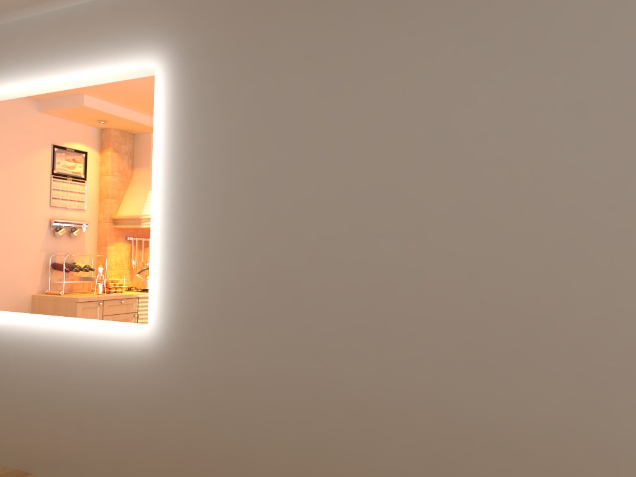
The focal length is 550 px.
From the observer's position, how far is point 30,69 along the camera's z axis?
332cm

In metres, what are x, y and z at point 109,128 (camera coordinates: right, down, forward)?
(-2.21, -1.17, 5.83)

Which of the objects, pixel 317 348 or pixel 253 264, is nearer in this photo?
pixel 317 348

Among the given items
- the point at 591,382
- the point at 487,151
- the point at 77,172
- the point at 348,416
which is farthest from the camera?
the point at 77,172

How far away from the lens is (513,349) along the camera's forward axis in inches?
81.2

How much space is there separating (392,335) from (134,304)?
12.8 ft

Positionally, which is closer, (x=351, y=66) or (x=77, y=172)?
(x=351, y=66)

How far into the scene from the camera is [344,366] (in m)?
2.36

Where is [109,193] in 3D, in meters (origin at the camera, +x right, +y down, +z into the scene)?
(-2.20, -0.47, 5.80)

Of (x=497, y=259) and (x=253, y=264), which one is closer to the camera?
(x=497, y=259)

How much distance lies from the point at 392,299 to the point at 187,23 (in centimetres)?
174

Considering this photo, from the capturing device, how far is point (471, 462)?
2.11 m

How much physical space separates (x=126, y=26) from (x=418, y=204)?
1917 millimetres

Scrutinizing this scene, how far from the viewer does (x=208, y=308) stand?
2.68 metres

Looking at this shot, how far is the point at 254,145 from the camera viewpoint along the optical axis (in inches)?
102

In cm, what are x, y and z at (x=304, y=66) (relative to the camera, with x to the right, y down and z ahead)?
(-6, -78, 250)

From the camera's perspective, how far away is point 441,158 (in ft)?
7.24

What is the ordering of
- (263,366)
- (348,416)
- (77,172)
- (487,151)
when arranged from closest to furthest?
(487,151) → (348,416) → (263,366) → (77,172)

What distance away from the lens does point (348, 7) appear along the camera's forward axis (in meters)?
2.41

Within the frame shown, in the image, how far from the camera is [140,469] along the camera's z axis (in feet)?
9.26

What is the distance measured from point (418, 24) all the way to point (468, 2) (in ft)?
0.68

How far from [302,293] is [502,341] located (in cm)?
87

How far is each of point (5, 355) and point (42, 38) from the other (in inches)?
75.3
